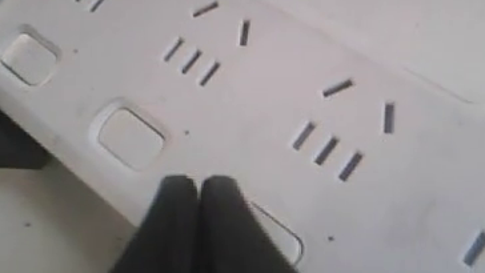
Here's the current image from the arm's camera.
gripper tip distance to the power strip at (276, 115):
43 millimetres.
